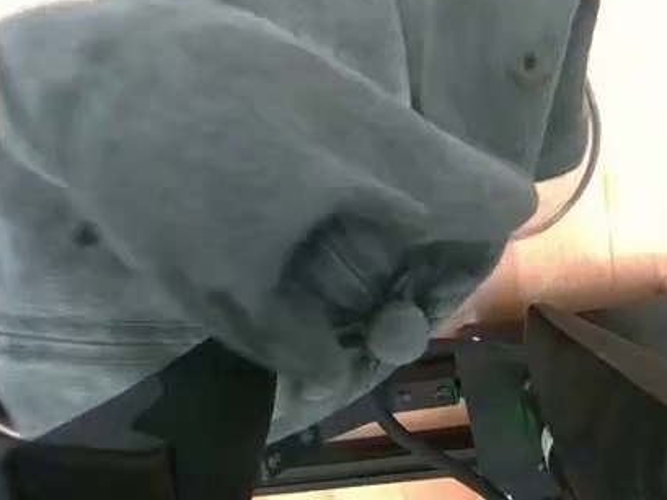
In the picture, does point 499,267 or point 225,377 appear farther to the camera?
point 499,267

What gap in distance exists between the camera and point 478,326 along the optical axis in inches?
11.14

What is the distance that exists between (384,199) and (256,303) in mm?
30

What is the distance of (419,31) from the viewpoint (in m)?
0.121

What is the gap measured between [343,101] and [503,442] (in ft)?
0.823

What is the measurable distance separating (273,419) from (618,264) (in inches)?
8.78

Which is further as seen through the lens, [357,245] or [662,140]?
[662,140]

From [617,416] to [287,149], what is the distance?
0.067 metres

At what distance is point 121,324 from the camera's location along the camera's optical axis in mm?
110

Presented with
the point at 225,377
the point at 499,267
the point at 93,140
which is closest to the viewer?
the point at 225,377

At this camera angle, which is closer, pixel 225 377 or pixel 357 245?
pixel 225 377

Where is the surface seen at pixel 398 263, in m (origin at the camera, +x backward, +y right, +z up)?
(-0.098, 0.012, -0.002)

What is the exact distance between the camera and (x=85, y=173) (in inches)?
3.81

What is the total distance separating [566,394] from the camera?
0.087 meters

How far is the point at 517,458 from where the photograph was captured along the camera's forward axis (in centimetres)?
28.7

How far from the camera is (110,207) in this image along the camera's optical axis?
9.7 centimetres

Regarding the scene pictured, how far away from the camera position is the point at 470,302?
282 mm

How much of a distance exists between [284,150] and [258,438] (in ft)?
0.162

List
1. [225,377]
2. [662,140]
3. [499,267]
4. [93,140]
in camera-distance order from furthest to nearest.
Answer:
[499,267] > [662,140] > [93,140] > [225,377]

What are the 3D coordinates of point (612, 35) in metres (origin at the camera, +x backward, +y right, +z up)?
(-0.223, 0.121, 0.093)

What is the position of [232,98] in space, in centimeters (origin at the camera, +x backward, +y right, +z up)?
(-9.3, -1.8, 2.6)

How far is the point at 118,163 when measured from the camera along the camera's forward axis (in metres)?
0.095

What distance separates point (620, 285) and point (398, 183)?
219 millimetres
